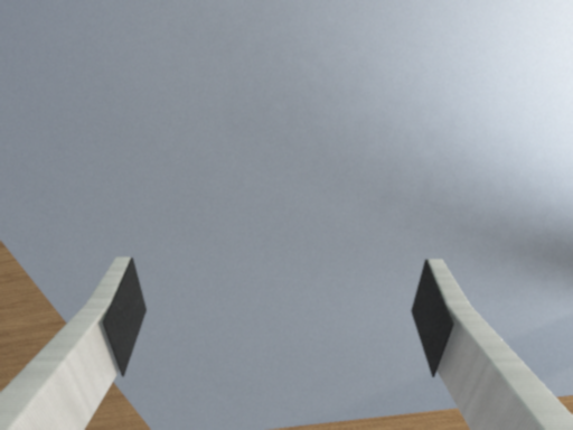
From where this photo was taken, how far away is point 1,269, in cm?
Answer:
137.6 cm.
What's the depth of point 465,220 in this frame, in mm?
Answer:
373 mm.
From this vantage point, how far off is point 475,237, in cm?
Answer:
38.4 cm.
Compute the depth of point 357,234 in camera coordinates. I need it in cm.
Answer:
38.4 cm.
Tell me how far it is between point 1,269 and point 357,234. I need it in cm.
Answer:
141.5 cm.
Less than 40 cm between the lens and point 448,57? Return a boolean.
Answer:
True
